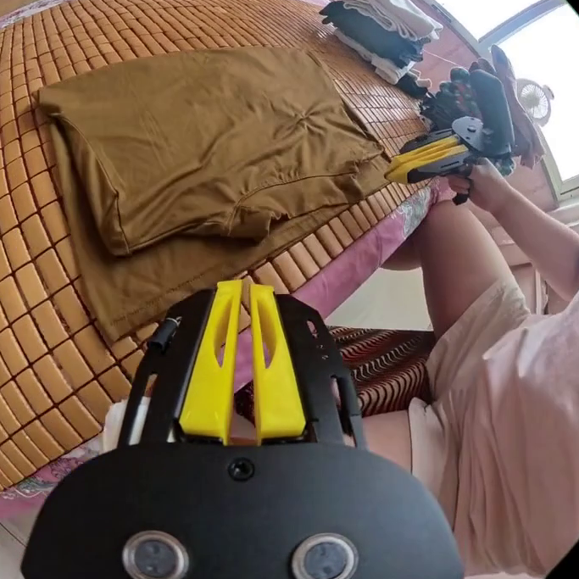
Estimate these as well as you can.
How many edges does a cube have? Twelve edges
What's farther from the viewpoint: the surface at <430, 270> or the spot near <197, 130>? The surface at <430, 270>.
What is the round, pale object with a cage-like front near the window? An electric fan
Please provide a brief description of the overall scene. A brown garment lies folded on a wide, tan surface, with a stack of other folded clothes farther back. A person in light-coloured clothing sits beside it, holding a black and yellow gripper. A similar gripper extends into the foreground.
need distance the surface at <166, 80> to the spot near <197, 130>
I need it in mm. 110 mm.
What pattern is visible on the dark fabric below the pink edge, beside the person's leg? The dark fabric bears a pattern of wavy, light-coloured lines.
